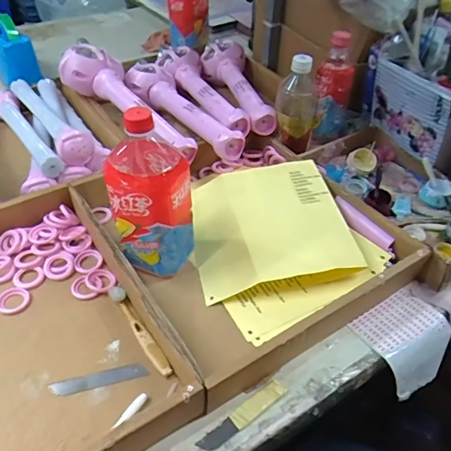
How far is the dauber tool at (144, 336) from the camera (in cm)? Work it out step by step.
Opposite edges: (112, 287), (168, 376)
True size parallel to the image plane ≈ 12.3 cm
Size in pixels = √((168 − 112)² + (376 − 287)²) = 105 px
Focal length ≈ 430 px
Distance = focal length × true size ÷ size in pixels = 430 × 12.3 ÷ 105 = 50.4 cm
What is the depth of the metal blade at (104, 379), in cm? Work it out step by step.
Opposite edges: (50, 391), (145, 368)
True size parallel to the image plane ≈ 10.6 cm
Size in pixels = √((145 − 50)² + (391 − 368)²) = 98 px
Distance = focal length × true size ÷ size in pixels = 430 × 10.6 ÷ 98 = 46.5 cm
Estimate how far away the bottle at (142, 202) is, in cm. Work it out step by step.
Opposite edges: (142, 106), (155, 276)
True size parallel to the image plane ≈ 20.6 cm
Size in pixels = √((155 − 142)² + (276 − 106)²) = 170 px
Distance = focal length × true size ÷ size in pixels = 430 × 20.6 ÷ 170 = 52.1 cm
